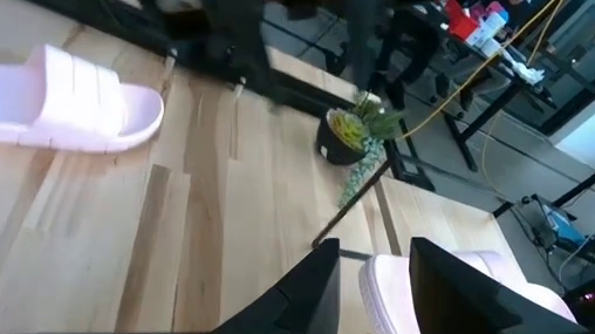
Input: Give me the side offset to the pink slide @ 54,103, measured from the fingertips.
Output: Measured sideways from the fingers, the position of the pink slide @ 54,103 is 28.3 cm to the left.
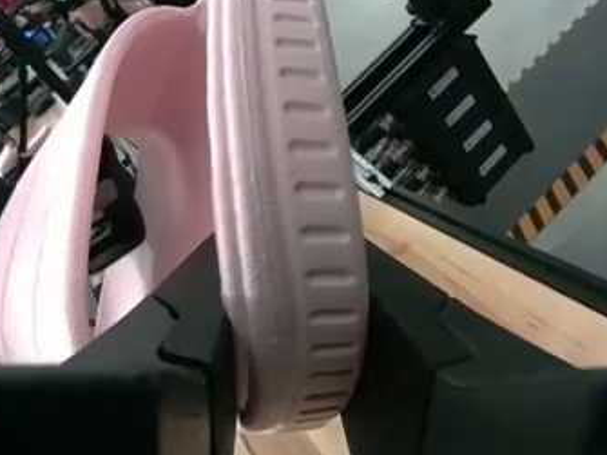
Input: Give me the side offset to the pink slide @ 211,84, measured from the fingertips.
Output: Measured sideways from the fingers, the position of the pink slide @ 211,84 is 1.4 cm to the left.
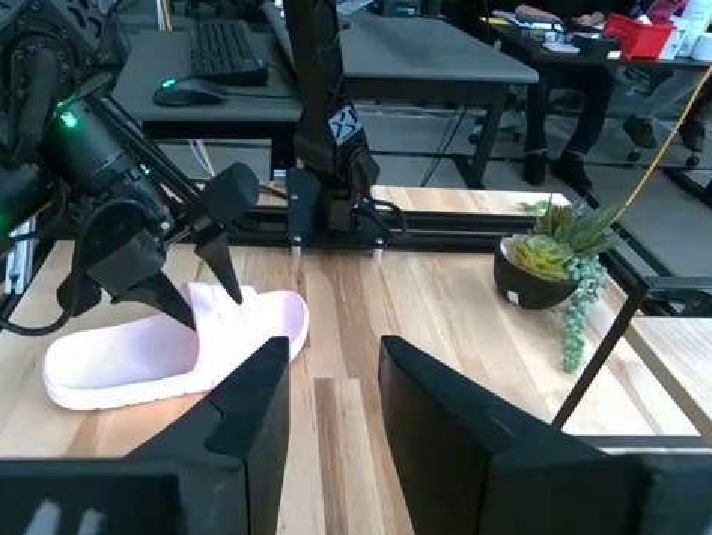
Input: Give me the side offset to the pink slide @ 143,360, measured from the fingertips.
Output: Measured sideways from the fingers, the position of the pink slide @ 143,360 is 15.4 cm to the left.
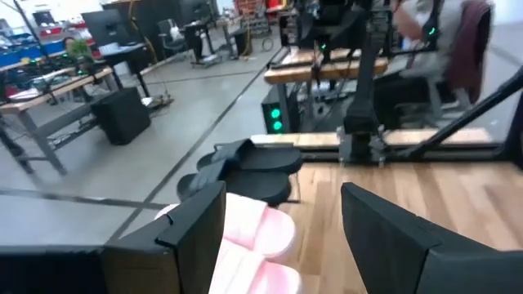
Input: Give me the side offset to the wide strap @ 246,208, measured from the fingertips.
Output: Measured sideways from the fingers, the position of the wide strap @ 246,208 is 3.8 cm to the left.
